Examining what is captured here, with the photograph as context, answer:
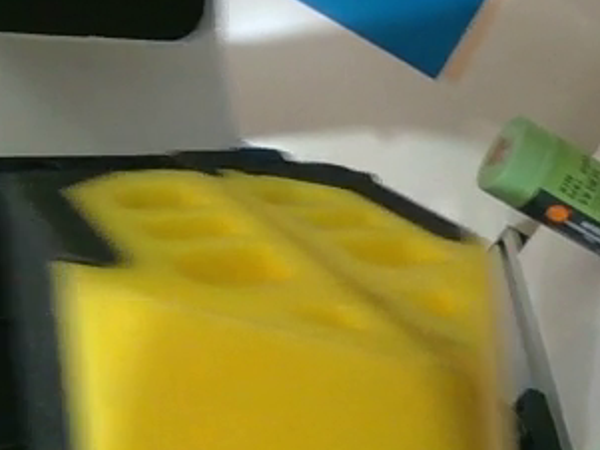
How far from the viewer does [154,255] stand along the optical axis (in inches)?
3.15

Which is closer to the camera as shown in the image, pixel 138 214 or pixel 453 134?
pixel 138 214

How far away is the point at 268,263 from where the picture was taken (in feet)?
0.270

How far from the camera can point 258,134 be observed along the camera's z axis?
0.672 meters

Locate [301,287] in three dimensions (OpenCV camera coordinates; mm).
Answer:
(0, 6, 76)

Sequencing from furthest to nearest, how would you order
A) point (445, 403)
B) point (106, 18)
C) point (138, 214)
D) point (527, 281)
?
point (527, 281) > point (106, 18) > point (138, 214) > point (445, 403)

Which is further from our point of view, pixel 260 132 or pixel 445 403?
pixel 260 132

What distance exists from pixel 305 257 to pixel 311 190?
0.105 feet

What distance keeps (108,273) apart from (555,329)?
19.67 inches

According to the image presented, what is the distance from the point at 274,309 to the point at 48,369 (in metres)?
0.028

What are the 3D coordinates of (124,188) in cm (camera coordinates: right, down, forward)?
(-2.2, -0.4, 10.4)

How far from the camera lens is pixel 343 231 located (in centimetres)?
9.6

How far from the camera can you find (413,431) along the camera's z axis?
0.205ft

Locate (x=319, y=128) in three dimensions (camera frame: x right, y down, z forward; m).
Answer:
(0.018, -0.079, 0.665)

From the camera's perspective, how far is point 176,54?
0.146 metres

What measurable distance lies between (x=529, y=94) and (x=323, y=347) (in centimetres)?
61.2

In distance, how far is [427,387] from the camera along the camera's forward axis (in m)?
0.062

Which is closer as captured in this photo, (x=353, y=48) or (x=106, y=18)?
(x=106, y=18)

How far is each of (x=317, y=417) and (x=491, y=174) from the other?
425 millimetres

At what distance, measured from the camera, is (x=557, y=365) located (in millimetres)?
500

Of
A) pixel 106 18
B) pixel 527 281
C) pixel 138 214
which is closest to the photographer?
pixel 138 214

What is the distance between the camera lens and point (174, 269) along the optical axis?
0.077 meters

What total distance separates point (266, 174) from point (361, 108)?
54.4 centimetres
